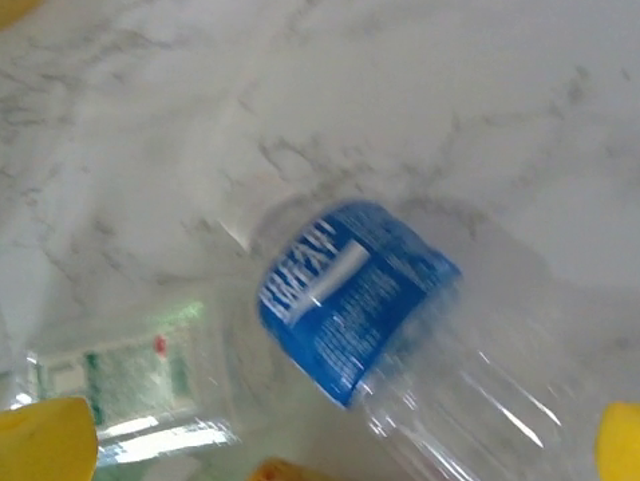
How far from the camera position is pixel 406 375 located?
0.21 metres

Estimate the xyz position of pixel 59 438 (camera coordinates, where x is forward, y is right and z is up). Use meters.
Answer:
(0.086, -0.041, -0.032)

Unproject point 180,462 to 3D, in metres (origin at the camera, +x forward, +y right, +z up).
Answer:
(0.207, -0.054, -0.085)

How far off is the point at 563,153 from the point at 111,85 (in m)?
0.24

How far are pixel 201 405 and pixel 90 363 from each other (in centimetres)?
4.8

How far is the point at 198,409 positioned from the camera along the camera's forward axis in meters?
0.18

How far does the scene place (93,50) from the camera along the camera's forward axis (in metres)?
0.30

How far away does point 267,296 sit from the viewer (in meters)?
0.18

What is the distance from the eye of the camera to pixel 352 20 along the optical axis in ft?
0.82

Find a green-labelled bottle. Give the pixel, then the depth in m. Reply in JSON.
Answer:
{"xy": [115, 382], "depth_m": 0.190}

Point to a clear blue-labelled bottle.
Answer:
(356, 295)

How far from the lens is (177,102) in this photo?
278 mm

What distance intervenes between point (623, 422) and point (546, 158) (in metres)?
0.15

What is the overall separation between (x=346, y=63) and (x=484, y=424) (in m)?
0.17

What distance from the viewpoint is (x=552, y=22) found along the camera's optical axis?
21.6 cm

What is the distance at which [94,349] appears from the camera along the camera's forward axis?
0.20 meters

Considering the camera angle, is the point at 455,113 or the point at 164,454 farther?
the point at 455,113

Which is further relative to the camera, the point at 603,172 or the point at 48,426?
the point at 603,172

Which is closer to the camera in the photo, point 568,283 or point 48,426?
point 48,426
